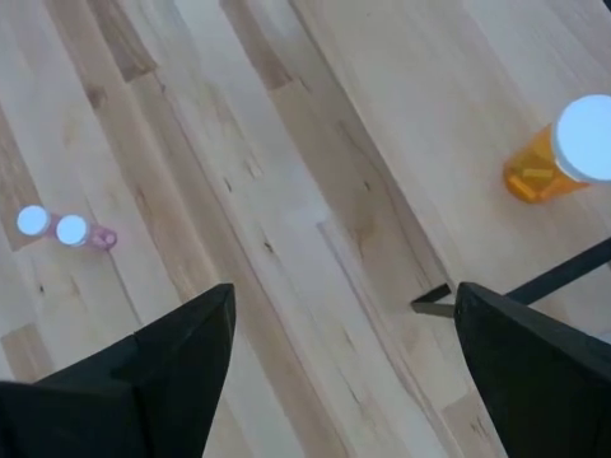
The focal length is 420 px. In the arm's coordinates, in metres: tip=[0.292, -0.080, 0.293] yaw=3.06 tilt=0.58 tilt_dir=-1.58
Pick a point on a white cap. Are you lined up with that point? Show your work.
White cap: at (600, 131)
Spot straight below the gripper: (332, 317)
Gap right in the picture ~ 0.132 m
Gap up in the picture ~ 0.088 m
Picture right, in the arm's axes = (cos(yaw), sin(yaw)) = (cos(3.06), sin(3.06)) = (-0.997, 0.082)
Picture up, in the arm's axes = (-sin(yaw), cos(yaw)) = (-0.082, -0.997)
Move = gap right * picture right + gap up * picture up = 0.132 * (-0.997, 0.082) + 0.088 * (-0.082, -0.997) = (-0.139, -0.077) m
Target = tip + move = (0.292, -0.080) + (-0.139, -0.077) = (0.153, -0.157) m
Length of the move = sqrt((-0.139)**2 + (-0.077)**2) = 0.159 m
Lined up (within 0.02 m)? 0.159 >= 0.02, so no
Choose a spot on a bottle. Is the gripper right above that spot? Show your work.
Bottle: at (586, 152)
Spot straight below the gripper: (332, 317)
Gap right in the picture ~ 0.124 m
Gap up in the picture ~ 0.077 m
Picture right, in the arm's axes = (cos(yaw), sin(yaw)) = (cos(3.06), sin(3.06)) = (-0.997, 0.082)
Picture up, in the arm's axes = (-sin(yaw), cos(yaw)) = (-0.082, -0.997)
Move = gap right * picture right + gap up * picture up = 0.124 * (-0.997, 0.082) + 0.077 * (-0.082, -0.997) = (-0.130, -0.067) m
Target = tip + move = (0.292, -0.080) + (-0.130, -0.067) = (0.162, -0.147) m
Length of the move = sqrt((-0.130)**2 + (-0.067)**2) = 0.146 m
Lined up (within 0.02 m)? 0.146 >= 0.02, so no
